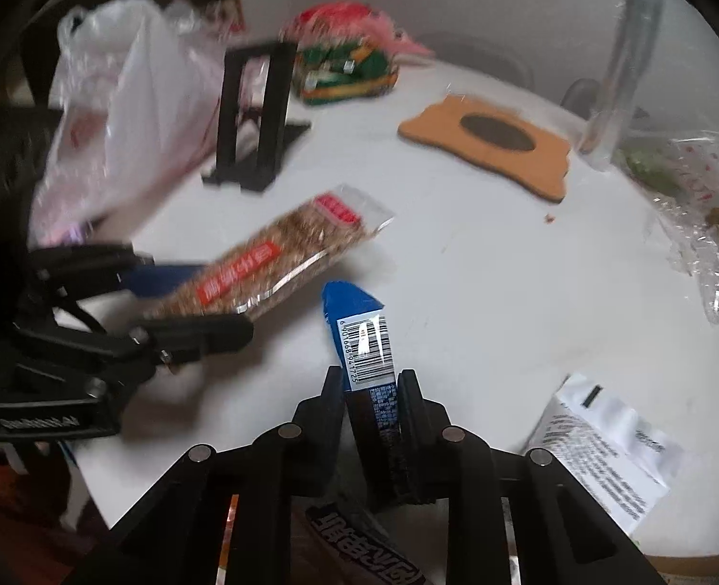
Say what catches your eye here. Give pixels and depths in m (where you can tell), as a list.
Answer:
- dark wrapper (362, 546): 0.088 m
- white pouch (601, 451)
- brittle pack (281, 259): 0.129 m
- narrow blue snack packet (362, 331): 0.112 m

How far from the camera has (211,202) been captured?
0.235 m

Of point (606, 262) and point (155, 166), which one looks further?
point (155, 166)

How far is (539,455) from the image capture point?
0.200ft

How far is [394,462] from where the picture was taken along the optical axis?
0.106 meters

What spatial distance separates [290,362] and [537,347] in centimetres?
14.6

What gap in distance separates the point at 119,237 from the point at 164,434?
0.212m

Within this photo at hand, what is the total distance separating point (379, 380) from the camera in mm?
109

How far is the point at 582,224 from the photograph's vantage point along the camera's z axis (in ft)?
0.693

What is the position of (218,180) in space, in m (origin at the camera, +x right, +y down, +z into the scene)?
(-0.137, -0.109, 0.247)

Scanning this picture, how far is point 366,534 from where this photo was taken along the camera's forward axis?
93 millimetres

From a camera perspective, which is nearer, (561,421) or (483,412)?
(561,421)

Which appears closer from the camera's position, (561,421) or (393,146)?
(561,421)

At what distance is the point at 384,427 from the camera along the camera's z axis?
10.8 centimetres

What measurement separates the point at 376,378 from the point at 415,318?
0.216 ft

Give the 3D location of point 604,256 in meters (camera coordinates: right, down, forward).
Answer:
(0.214, -0.034, 0.190)

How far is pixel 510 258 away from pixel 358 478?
0.171 meters

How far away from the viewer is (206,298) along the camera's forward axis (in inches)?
4.79
